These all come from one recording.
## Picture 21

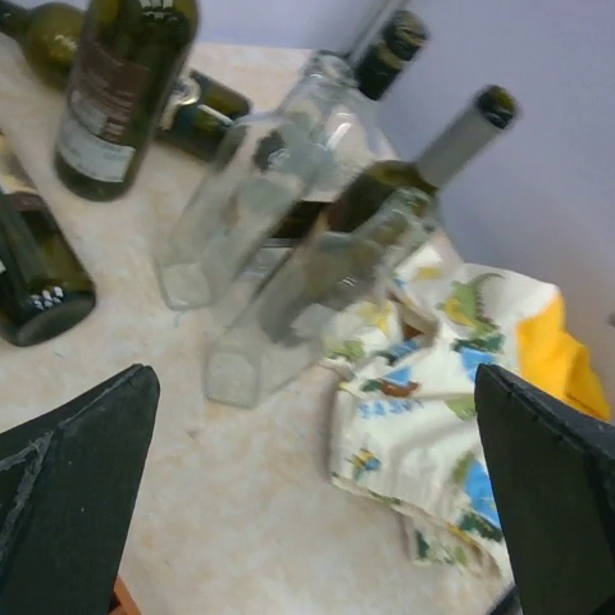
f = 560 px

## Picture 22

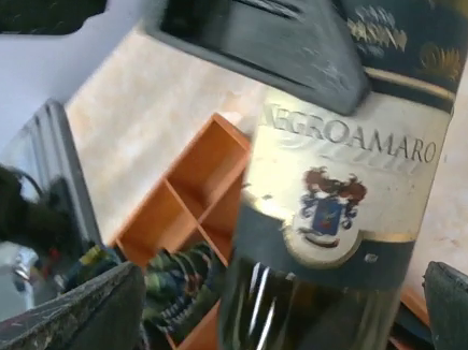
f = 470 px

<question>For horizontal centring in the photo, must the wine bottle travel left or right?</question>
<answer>left</answer>
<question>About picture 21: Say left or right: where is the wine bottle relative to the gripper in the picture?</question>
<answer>left</answer>
